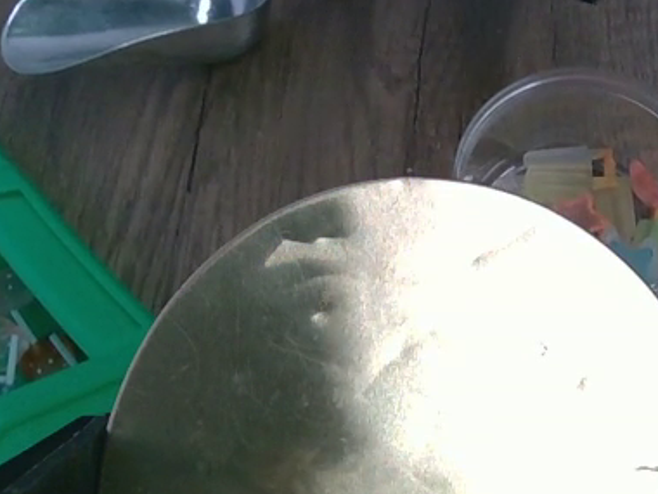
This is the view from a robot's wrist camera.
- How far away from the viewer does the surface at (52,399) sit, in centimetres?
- Roughly 22.2 cm.
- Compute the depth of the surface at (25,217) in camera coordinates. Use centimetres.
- Roughly 28.8 cm.
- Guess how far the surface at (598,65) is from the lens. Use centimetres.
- Roughly 28.3 cm.
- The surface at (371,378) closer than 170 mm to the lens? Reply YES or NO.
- YES.
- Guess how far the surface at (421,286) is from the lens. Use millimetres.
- Roughly 92 mm.
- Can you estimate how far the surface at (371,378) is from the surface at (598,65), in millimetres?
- Roughly 244 mm.
